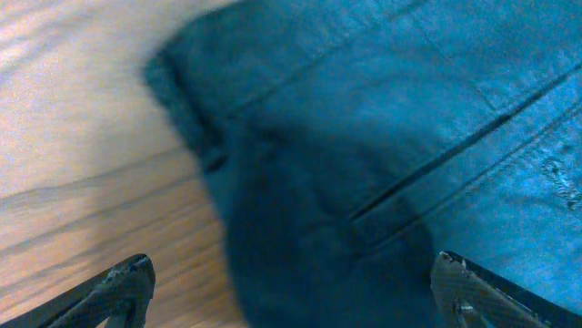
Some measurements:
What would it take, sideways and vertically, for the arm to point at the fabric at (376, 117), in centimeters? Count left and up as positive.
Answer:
(-3.6, 3.5)
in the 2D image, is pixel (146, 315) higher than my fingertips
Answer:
no
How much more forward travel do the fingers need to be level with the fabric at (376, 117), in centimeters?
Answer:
5.0
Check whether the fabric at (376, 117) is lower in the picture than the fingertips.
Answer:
no
